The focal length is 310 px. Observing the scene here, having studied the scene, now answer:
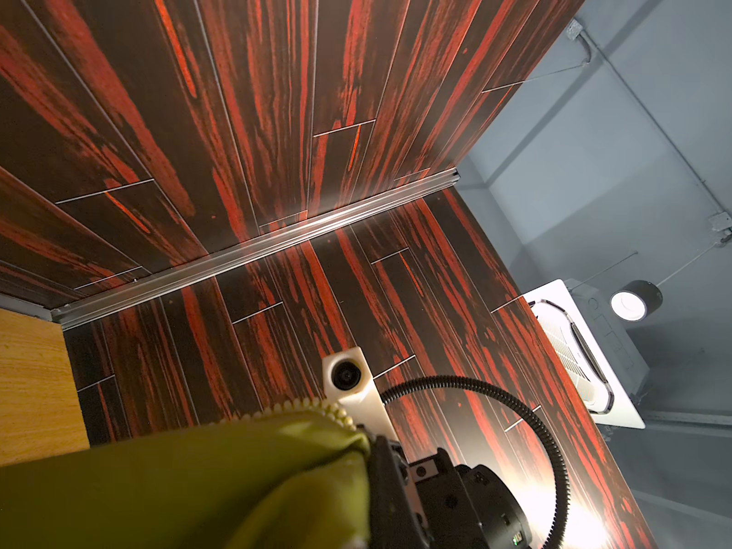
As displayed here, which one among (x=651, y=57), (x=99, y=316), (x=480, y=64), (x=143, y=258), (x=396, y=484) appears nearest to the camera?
(x=396, y=484)

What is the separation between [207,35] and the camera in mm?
288

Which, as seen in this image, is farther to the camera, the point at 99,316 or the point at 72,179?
the point at 99,316

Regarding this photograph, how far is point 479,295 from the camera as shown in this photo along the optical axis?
776 millimetres

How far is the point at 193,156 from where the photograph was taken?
1.318 feet

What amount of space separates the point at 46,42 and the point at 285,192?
35.3 cm

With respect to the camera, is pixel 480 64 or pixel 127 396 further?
pixel 127 396

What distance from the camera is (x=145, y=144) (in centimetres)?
35.5

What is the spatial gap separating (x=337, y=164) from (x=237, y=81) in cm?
24.9

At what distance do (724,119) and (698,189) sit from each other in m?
0.367

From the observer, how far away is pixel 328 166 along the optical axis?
0.567 metres

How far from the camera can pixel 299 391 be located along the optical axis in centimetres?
63.0

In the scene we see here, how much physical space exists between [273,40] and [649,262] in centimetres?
287.9

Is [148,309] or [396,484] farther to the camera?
[148,309]

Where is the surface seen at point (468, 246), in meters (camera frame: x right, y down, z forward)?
(0.270, -0.068, 0.817)

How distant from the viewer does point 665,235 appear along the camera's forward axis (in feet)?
6.973

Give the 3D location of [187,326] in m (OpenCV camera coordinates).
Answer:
(-0.367, 0.101, 0.628)

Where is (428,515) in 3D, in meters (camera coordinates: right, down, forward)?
(0.033, 0.118, 0.159)

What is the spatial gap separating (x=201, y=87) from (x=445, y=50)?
13.00 inches

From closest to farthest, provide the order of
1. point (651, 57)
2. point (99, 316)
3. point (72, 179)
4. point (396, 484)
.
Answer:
point (396, 484) < point (72, 179) < point (99, 316) < point (651, 57)

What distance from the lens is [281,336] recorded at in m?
0.657

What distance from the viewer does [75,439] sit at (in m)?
0.469

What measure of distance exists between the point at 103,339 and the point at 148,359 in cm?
9.3
